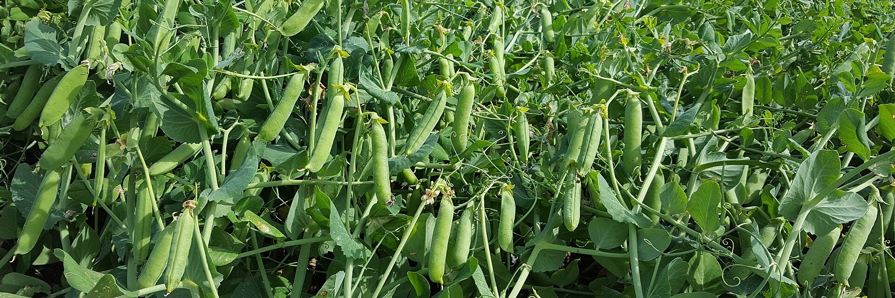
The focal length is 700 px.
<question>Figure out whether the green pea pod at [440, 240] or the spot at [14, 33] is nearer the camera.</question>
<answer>the green pea pod at [440, 240]</answer>
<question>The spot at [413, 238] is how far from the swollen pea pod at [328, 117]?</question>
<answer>around 4.5 inches</answer>
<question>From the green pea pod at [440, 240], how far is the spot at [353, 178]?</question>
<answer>around 4.1 inches</answer>
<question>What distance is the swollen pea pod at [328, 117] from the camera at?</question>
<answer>around 21.2 inches</answer>
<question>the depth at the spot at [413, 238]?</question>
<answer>around 21.8 inches</answer>
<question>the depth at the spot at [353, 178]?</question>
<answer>around 22.9 inches</answer>
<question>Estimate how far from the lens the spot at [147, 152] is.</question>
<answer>around 22.5 inches</answer>
